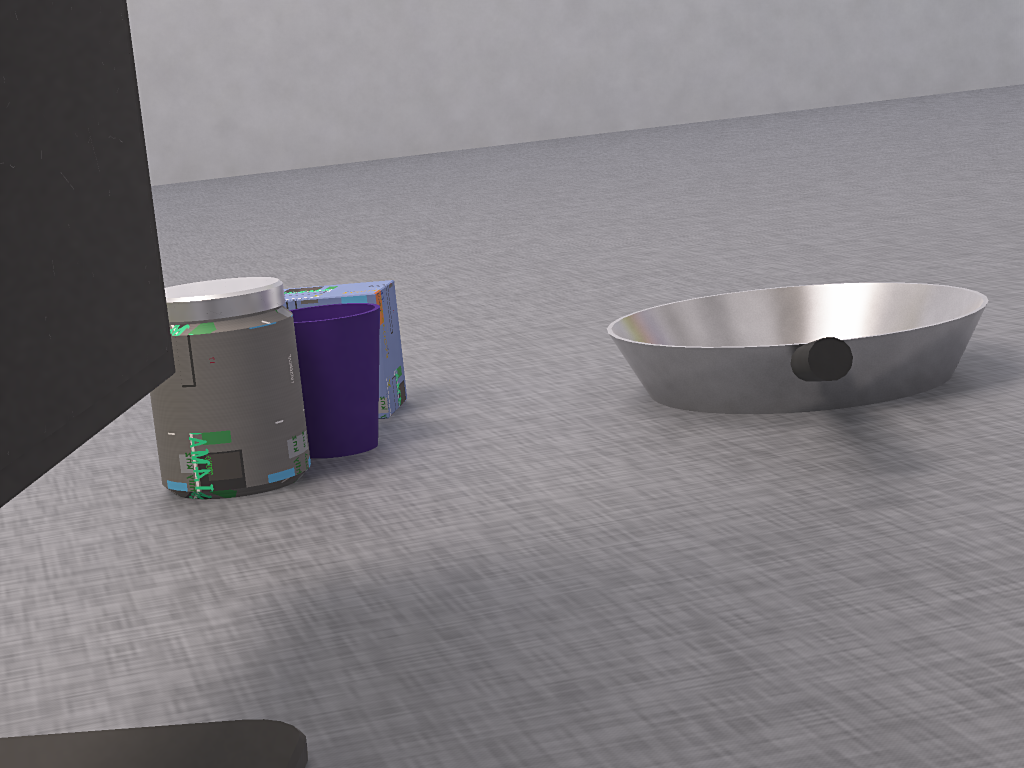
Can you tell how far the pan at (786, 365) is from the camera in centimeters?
112.2 centimetres
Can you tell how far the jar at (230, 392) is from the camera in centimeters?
105.4 centimetres
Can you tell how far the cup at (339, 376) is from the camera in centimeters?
113.5 centimetres
